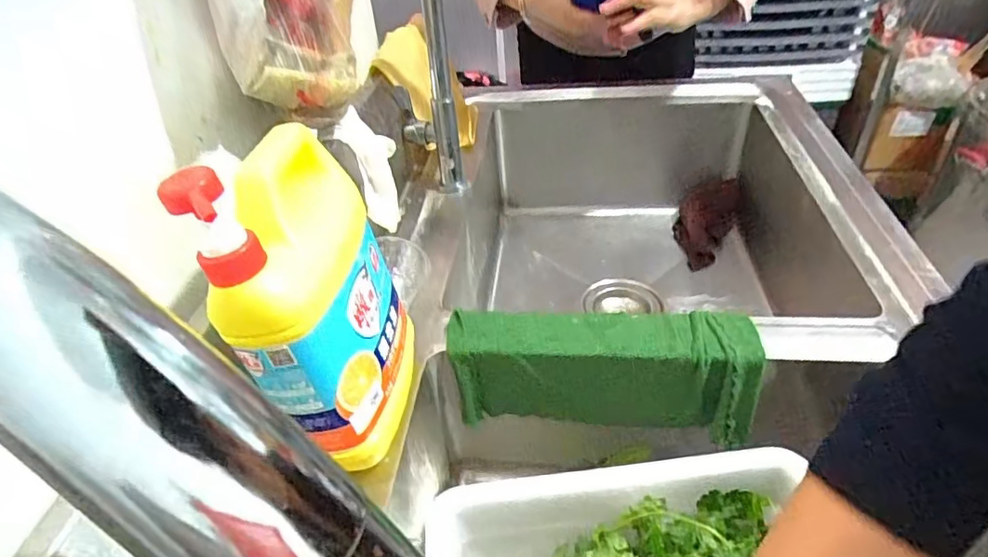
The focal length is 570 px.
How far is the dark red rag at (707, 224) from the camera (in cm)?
94.6
